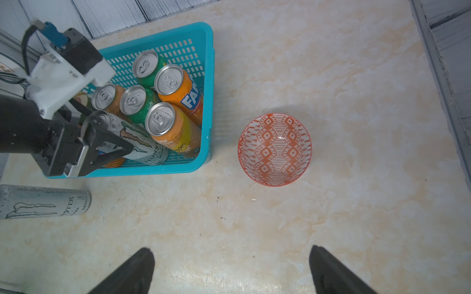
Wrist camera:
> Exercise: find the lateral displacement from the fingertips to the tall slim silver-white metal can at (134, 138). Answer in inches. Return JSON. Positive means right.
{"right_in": -6.5}
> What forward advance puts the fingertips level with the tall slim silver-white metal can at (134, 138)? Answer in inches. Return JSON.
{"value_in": 7.6}
